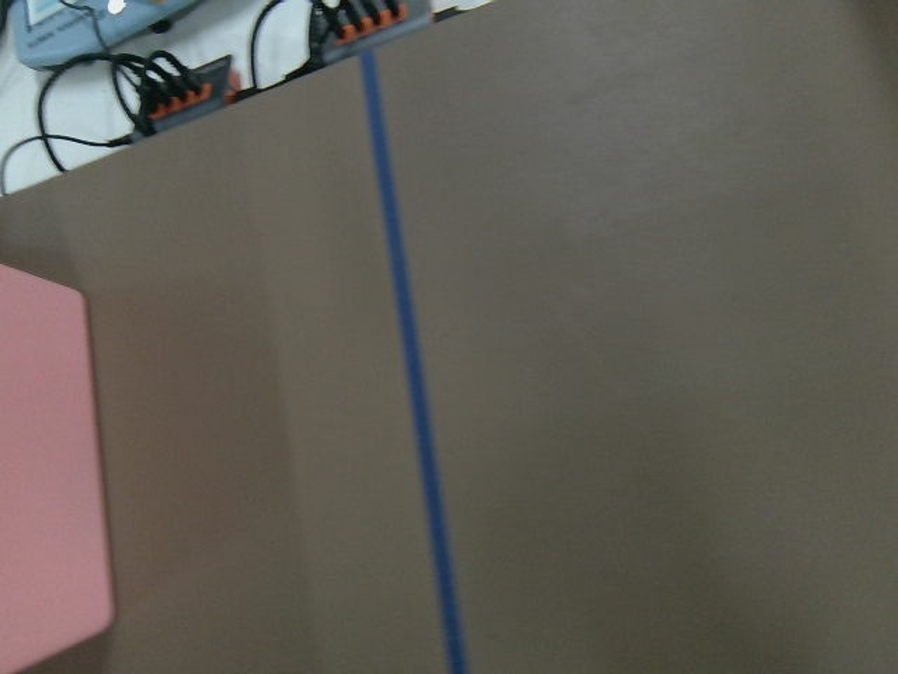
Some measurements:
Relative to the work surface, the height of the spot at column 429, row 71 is 0 in.
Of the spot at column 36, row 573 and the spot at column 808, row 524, the spot at column 808, row 524 is lower.
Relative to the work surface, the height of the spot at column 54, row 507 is 2 in.
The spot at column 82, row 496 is 1 in above the work surface.
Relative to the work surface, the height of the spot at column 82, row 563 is 1 in.
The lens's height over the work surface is 13 in.
